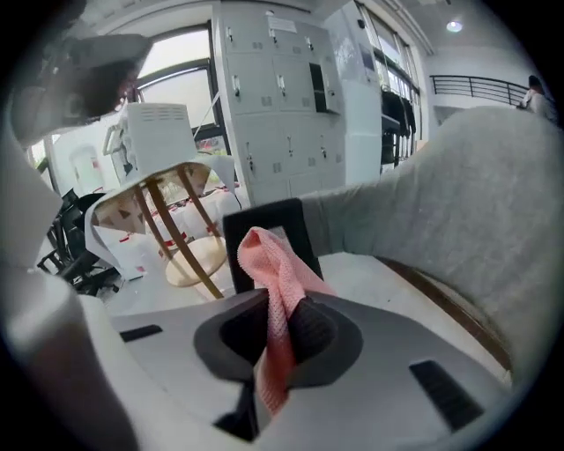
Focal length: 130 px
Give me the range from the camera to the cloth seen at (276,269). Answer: 0.108 metres
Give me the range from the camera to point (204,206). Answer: 1.022 metres
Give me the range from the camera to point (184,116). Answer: 0.367 metres
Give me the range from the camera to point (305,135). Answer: 0.828 metres
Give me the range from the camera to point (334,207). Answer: 0.180 metres
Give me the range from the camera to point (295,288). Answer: 0.094 metres
